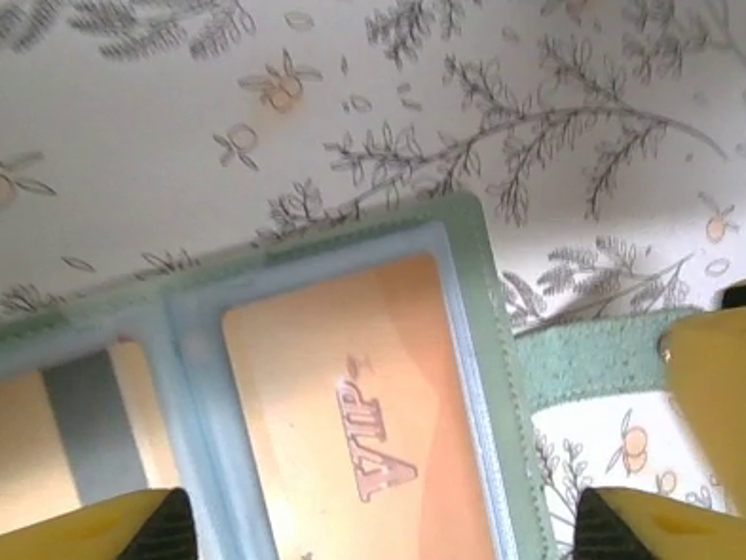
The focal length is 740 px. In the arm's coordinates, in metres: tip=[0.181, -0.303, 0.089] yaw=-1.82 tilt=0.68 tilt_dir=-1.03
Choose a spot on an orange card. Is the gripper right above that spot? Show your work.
Orange card: at (346, 363)
Going straight down, the gripper lands at: (220, 423)
Gap right in the image ≈ 0.029 m
Gap up in the image ≈ 0.011 m
Image right, in the arm's axes = (cos(yaw), sin(yaw)) = (cos(-1.82), sin(-1.82)) = (-0.247, -0.969)
Image up, in the arm's axes = (-sin(yaw), cos(yaw)) = (0.969, -0.247)
Move = gap right × image right + gap up × image up = 0.029 × (-0.247, -0.969) + 0.011 × (0.969, -0.247) = (0.003, -0.031) m
Goal = tip + move = (0.181, -0.303) + (0.003, -0.031) = (0.184, -0.334) m
Distance to move = √(0.003² + (-0.031)²) = 0.031 m
Lined up (within 0.02 m)? 0.031 ≥ 0.02, so no
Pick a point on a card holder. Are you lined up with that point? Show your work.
Card holder: at (160, 350)
Going straight down, the gripper lands at: (220, 423)
Gap right in the image ≈ -0.011 m
Gap up in the image ≈ 0.016 m
Image right, in the arm's axes = (cos(yaw), sin(yaw)) = (cos(-1.82), sin(-1.82)) = (-0.247, -0.969)
Image up, in the arm's axes = (-sin(yaw), cos(yaw)) = (0.969, -0.247)
Move = gap right × image right + gap up × image up = -0.011 × (-0.247, -0.969) + 0.016 × (0.969, -0.247) = (0.018, 0.007) m
Goal = tip + move = (0.181, -0.303) + (0.018, 0.007) = (0.199, -0.296) m
Distance to move = √(0.018² + 0.007²) = 0.019 m
Lined up (within 0.02 m)? 0.019 < 0.02, so yes
